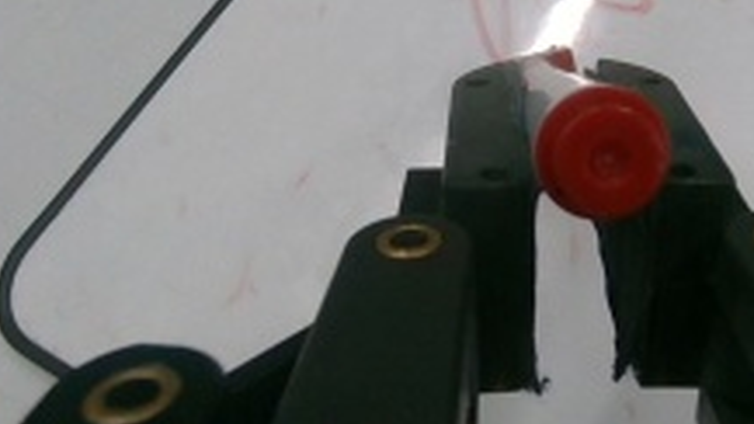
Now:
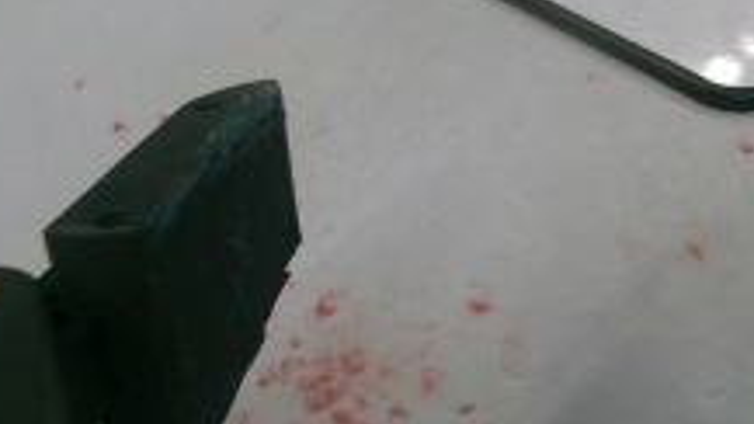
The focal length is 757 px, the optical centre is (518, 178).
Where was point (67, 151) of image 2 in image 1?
out of view
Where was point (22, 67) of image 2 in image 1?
out of view
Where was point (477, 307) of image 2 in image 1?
out of view
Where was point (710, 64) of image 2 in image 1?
out of view
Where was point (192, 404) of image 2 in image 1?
on the gripper
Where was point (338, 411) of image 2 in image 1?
out of view
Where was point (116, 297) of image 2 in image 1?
on the gripper
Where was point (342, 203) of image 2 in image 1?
out of view
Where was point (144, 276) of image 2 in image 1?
on the gripper
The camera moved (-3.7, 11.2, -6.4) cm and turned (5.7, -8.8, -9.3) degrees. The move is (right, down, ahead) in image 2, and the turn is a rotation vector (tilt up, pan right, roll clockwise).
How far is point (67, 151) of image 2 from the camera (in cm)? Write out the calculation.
Same point in image 1: out of view, so can't triangulate
Depth ≈ 19.1 cm
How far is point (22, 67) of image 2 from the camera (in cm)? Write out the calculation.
Same point in image 1: out of view, so can't triangulate
Depth ≈ 21.2 cm
